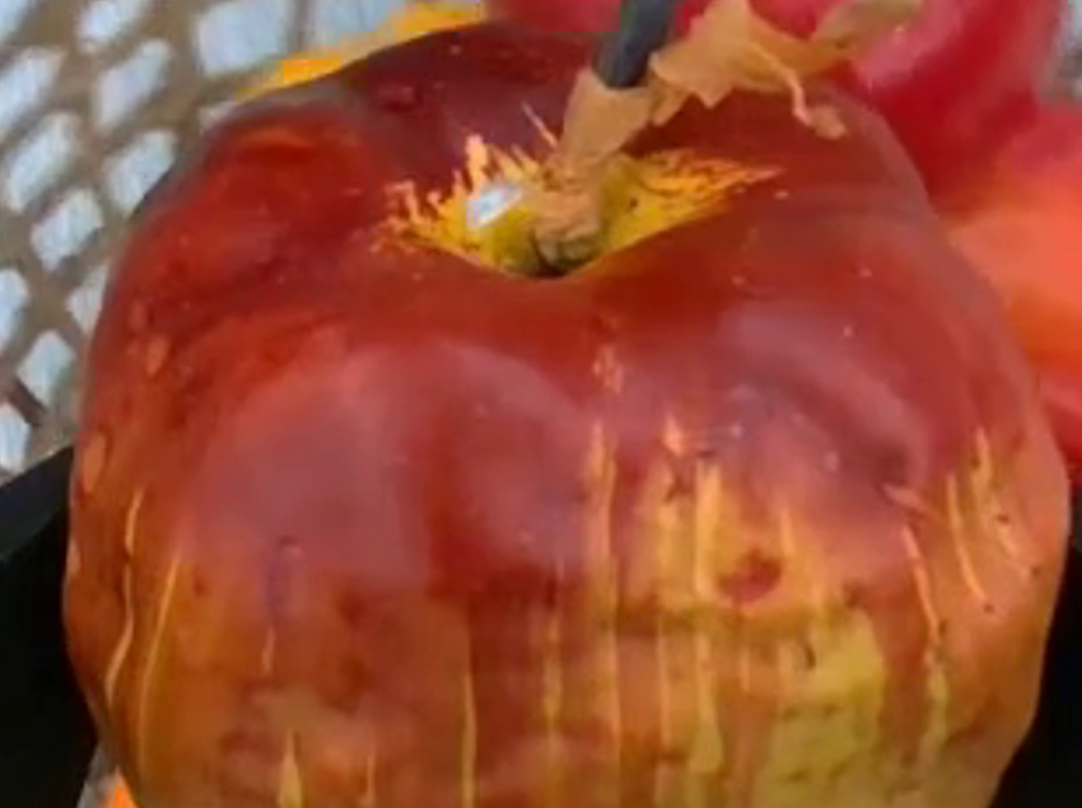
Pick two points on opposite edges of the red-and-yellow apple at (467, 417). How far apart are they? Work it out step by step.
Actual size ≈ 6.4 cm
Edge pixels: (82, 417), (1045, 417)
Apparent size = 1045 − 82 = 963 px
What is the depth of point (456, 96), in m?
0.087
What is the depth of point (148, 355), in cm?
7.5
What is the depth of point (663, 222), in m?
0.080
